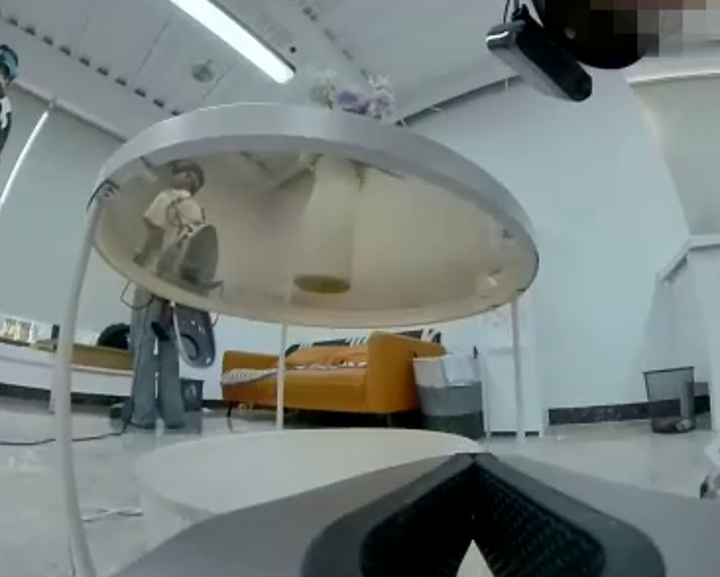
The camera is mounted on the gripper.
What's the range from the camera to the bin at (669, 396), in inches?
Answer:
27.3 in
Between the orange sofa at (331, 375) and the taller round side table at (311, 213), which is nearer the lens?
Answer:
the taller round side table
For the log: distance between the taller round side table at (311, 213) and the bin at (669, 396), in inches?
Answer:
54.9 in
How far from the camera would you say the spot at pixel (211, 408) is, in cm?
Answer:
305.3 cm
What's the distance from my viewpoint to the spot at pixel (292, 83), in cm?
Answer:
271.1 cm
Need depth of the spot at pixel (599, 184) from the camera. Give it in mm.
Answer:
1428 mm
